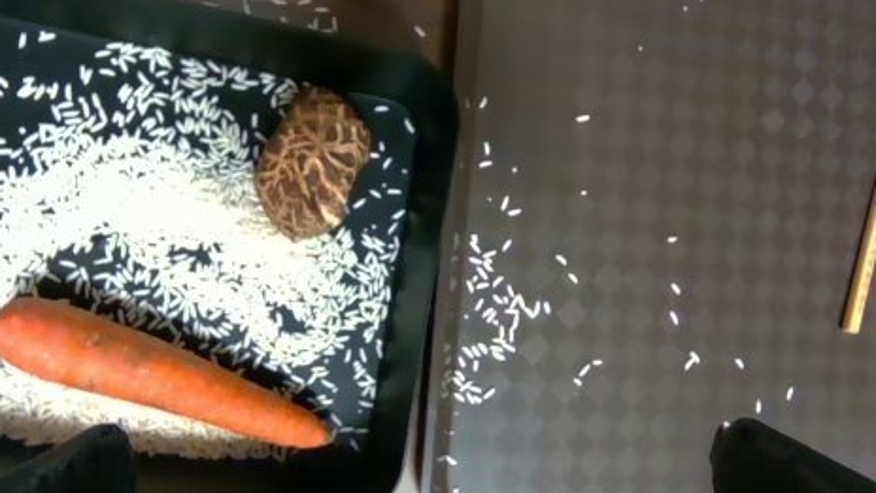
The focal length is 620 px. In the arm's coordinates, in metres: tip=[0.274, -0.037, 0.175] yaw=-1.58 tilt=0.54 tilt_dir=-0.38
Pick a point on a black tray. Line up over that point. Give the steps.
Black tray: pixel (331, 484)
Spot straight below the gripper: (336, 331)
Error right in the image ≈ -0.001 m
Error up in the image ≈ -0.065 m
Image right, in the arm's axes = (cos(yaw), sin(yaw)) = (cos(-1.58), sin(-1.58)) = (-0.009, -1.000)
Image up, in the arm's axes = (-sin(yaw), cos(yaw)) = (1.000, -0.009)
Move = error right × image right + error up × image up = -0.001 × (-0.009, -1.000) + (-0.065) × (1.000, -0.009) = (-0.065, 0.002) m
Target = tip + move = (0.274, -0.037) + (-0.065, 0.002) = (0.209, -0.035) m
Length of the move = √((-0.065)² + 0.002²) = 0.065 m
Already lined up (within 0.02 m)? 0.065 ≥ 0.02, so no
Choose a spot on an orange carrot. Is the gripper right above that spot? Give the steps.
Orange carrot: pixel (53, 340)
Spot straight below the gripper: (336, 331)
Error right in the image ≈ -0.107 m
Error up in the image ≈ 0.001 m
Image right, in the arm's axes = (cos(yaw), sin(yaw)) = (cos(-1.58), sin(-1.58)) = (-0.009, -1.000)
Image up, in the arm's axes = (-sin(yaw), cos(yaw)) = (1.000, -0.009)
Move = error right × image right + error up × image up = -0.107 × (-0.009, -1.000) + 0.001 × (1.000, -0.009) = (0.002, 0.107) m
Target = tip + move = (0.274, -0.037) + (0.002, 0.107) = (0.276, 0.070) m
Length of the move = √(0.002² + 0.107²) = 0.107 m
Lined up (within 0.02 m)? 0.107 ≥ 0.02, so no
